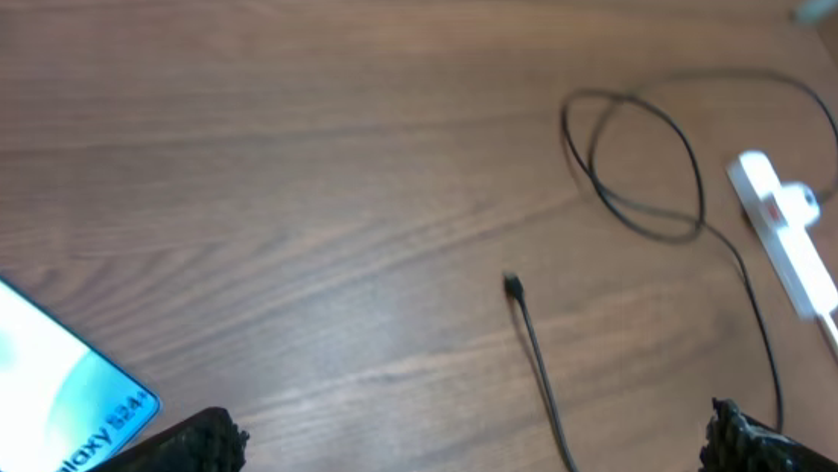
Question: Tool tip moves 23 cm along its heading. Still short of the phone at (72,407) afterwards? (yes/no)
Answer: no

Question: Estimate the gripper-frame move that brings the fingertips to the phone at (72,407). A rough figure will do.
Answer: left by 24 cm; down by 14 cm; forward by 15 cm

